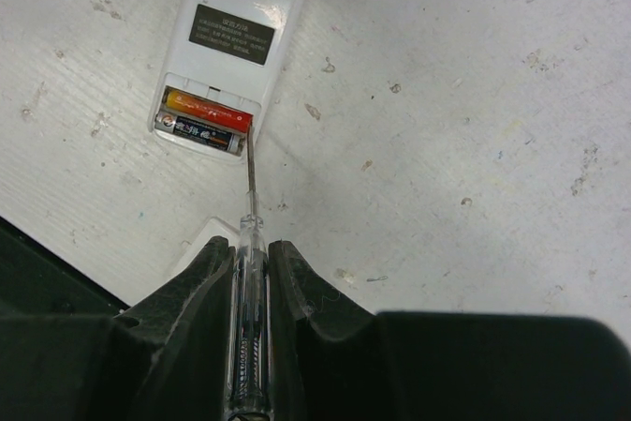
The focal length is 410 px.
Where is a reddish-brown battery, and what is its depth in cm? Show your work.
Position in the image: (187, 104)
Edge pixels: (166, 97), (250, 125)
Apparent span = sqrt((250 - 166)^2 + (125 - 97)^2) = 89 px
Actual span ≈ 4.2 cm
Depth = focal length * actual span / apparent span = 410 * 4.2 / 89 = 19.3 cm
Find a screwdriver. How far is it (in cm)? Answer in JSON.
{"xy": [248, 353], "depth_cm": 9.9}
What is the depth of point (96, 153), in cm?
21.9
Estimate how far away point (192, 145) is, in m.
0.205
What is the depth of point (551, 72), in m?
0.213
